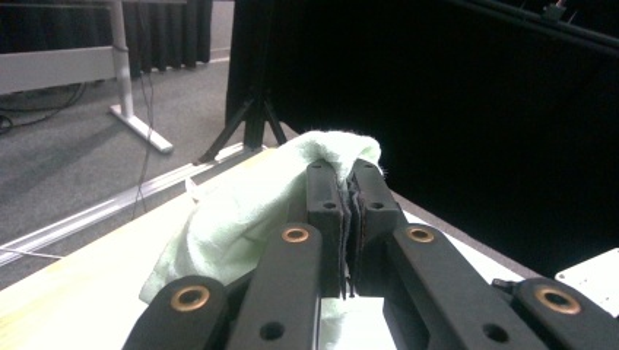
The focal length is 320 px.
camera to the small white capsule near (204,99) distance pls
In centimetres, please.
No small white capsule in this image
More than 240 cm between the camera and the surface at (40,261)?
No
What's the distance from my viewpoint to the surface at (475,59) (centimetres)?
106.5 cm
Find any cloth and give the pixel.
(241,212)
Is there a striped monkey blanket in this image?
No
